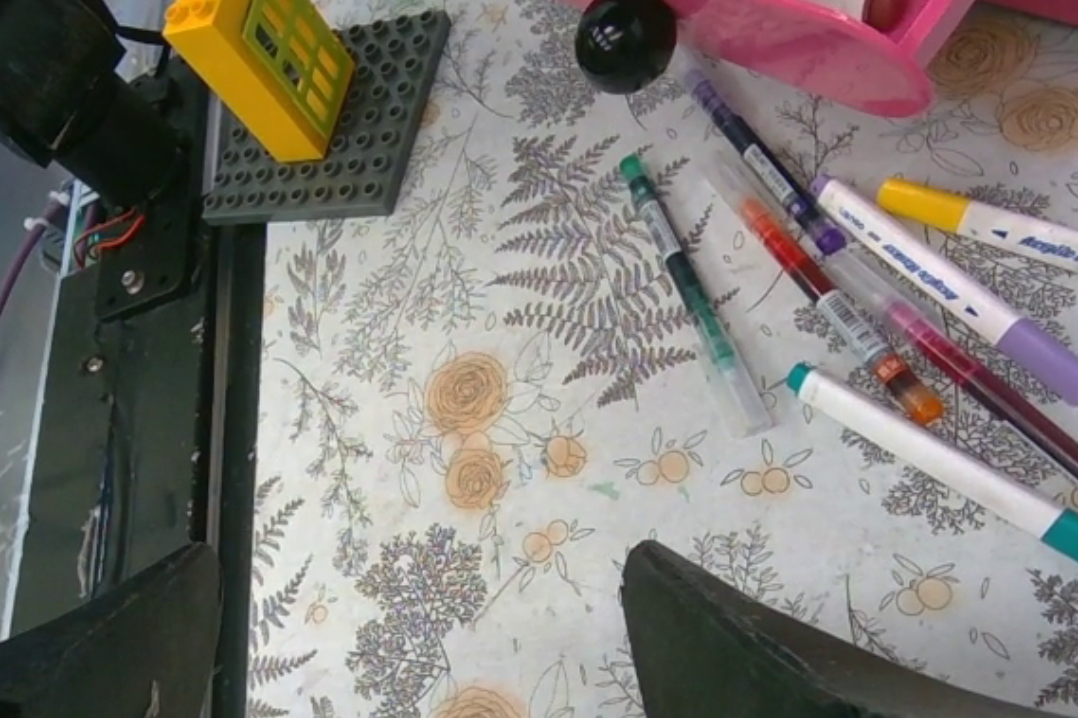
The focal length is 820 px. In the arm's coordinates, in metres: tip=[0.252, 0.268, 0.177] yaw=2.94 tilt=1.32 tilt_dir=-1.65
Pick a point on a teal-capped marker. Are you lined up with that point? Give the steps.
Teal-capped marker: at (1056, 525)
Where the gripper would land if it went straight down: (636, 688)
Error right in the picture ~ 0.133 m
Error up in the picture ~ 0.037 m
Picture right, in the arm's axes = (cos(yaw), sin(yaw)) = (cos(2.94), sin(2.94)) = (-0.980, 0.200)
Picture up, in the arm's axes = (-sin(yaw), cos(yaw)) = (-0.200, -0.980)
Move = error right * picture right + error up * picture up = 0.133 * (-0.980, 0.200) + 0.037 * (-0.200, -0.980) = (-0.138, -0.010) m
New position = tip + move = (0.252, 0.268) + (-0.138, -0.010) = (0.114, 0.258) m
Distance to move = sqrt((-0.138)**2 + (-0.010)**2) = 0.138 m
Lined up (within 0.02 m)? 0.138 >= 0.02, so no
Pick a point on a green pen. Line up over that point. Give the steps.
Green pen: at (737, 394)
Where the gripper would land if it went straight down: (636, 688)
Error right in the picture ~ 0.051 m
Error up in the picture ~ 0.101 m
Picture right, in the arm's axes = (cos(yaw), sin(yaw)) = (cos(2.94), sin(2.94)) = (-0.980, 0.200)
Picture up, in the arm's axes = (-sin(yaw), cos(yaw)) = (-0.200, -0.980)
Move = error right * picture right + error up * picture up = 0.051 * (-0.980, 0.200) + 0.101 * (-0.200, -0.980) = (-0.070, -0.089) m
New position = tip + move = (0.252, 0.268) + (-0.070, -0.089) = (0.182, 0.179) m
Distance to move = sqrt((-0.070)**2 + (-0.089)**2) = 0.113 m
Lined up already (within 0.02 m)? 0.113 >= 0.02, so no
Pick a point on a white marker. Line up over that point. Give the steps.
White marker: at (993, 319)
Where the gripper would land if it went straight down: (636, 688)
Error right in the picture ~ 0.135 m
Error up in the picture ~ 0.110 m
Picture right, in the arm's axes = (cos(yaw), sin(yaw)) = (cos(2.94), sin(2.94)) = (-0.980, 0.200)
Picture up, in the arm's axes = (-sin(yaw), cos(yaw)) = (-0.200, -0.980)
Move = error right * picture right + error up * picture up = 0.135 * (-0.980, 0.200) + 0.110 * (-0.200, -0.980) = (-0.154, -0.081) m
New position = tip + move = (0.252, 0.268) + (-0.154, -0.081) = (0.098, 0.187) m
Distance to move = sqrt((-0.154)**2 + (-0.081)**2) = 0.174 m
Lined up already (within 0.02 m)? 0.174 >= 0.02, so no
